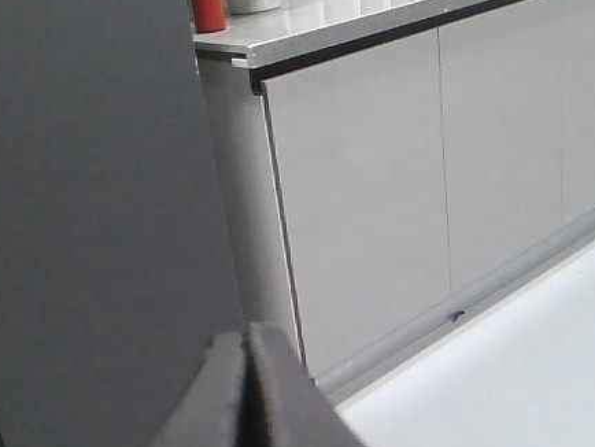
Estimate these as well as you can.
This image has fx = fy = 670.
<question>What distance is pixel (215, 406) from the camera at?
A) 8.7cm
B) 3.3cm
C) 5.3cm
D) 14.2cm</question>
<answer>A</answer>
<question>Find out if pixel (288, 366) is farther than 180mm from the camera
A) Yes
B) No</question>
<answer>B</answer>
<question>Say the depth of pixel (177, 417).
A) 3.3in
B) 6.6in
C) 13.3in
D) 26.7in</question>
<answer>A</answer>
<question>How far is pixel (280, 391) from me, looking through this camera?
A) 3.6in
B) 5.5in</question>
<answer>A</answer>
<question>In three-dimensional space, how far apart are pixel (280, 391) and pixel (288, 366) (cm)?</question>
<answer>0.7cm.</answer>
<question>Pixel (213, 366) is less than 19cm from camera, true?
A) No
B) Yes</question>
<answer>B</answer>
